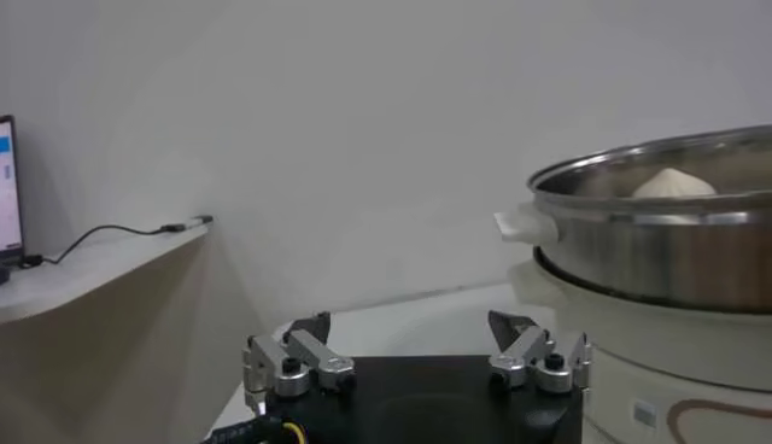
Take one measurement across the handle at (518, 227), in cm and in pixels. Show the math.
Actual span ≈ 4.3 cm
Edges: (499, 232), (551, 219)
Span in pixels = √((551 − 499)² + (232 − 219)²) = 54 px
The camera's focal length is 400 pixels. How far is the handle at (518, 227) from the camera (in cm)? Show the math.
Depth = focal length × actual span / span in pixels = 400 × 4.3 / 54 = 31.9 cm
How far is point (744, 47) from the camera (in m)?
0.596
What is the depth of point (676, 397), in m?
0.273
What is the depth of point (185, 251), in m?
0.728
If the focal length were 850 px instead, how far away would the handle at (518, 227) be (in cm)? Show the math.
Depth = focal length × actual span / span in pixels = 850 × 4.3 / 54 = 67.7 cm
